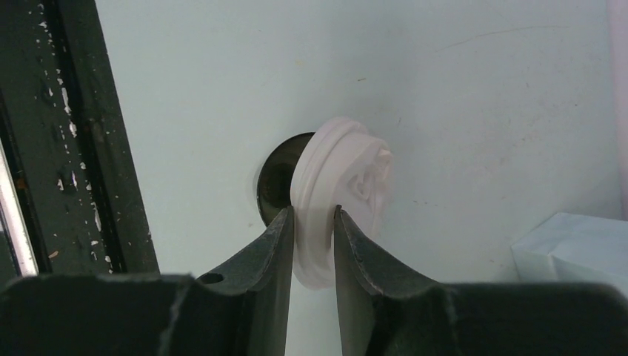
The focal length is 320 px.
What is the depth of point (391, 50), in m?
0.36
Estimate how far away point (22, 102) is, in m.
0.24
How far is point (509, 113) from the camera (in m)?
0.44
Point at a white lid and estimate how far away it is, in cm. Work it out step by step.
Position in the image: (341, 176)
Edge pixels: (309, 288), (360, 123)
Apparent span = √((360 − 309)² + (288 − 123)²) = 173 px
Physical span ≈ 8.6 cm
Depth = focal length × physical span ÷ apparent span = 320 × 8.6 ÷ 173 = 15.9 cm
